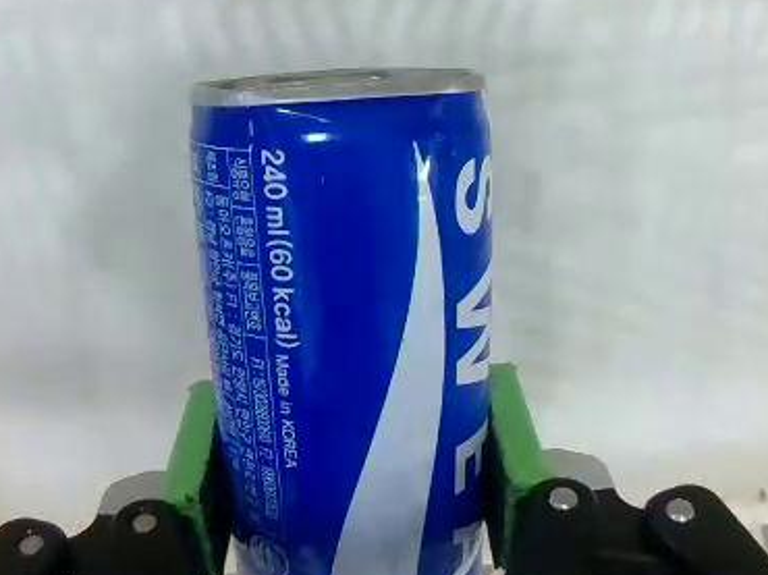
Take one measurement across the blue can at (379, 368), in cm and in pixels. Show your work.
True size ~ 4.5 cm
Endpoints: (214, 378), (486, 362)
Size in pixels = sqrt((486 - 214)**2 + (378 - 362)**2) = 272 px
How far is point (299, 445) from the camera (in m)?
0.114
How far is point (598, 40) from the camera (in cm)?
22.1
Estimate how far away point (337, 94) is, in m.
0.105
